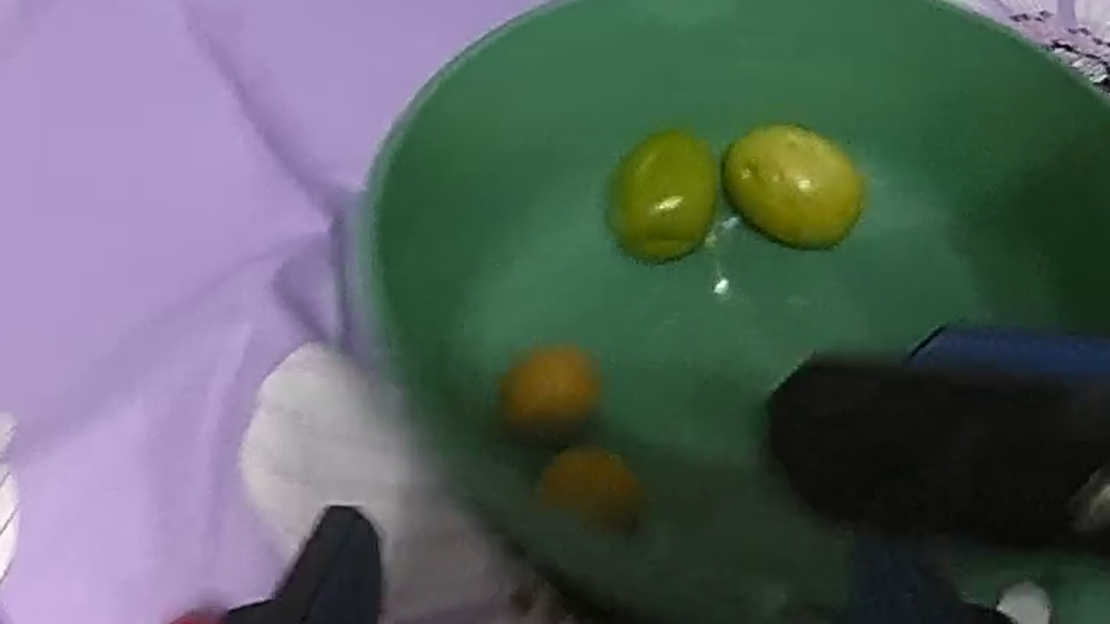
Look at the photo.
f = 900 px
Which side of the frame should the arm head for if it wants to avoid the green bowl near (1016, 204): left or right?
A) right
B) left
=> B) left
Which thirds line could the green bowl near (1016, 204) reach without crossing the centre of the frame: left or right?
A) right
B) left
=> A) right
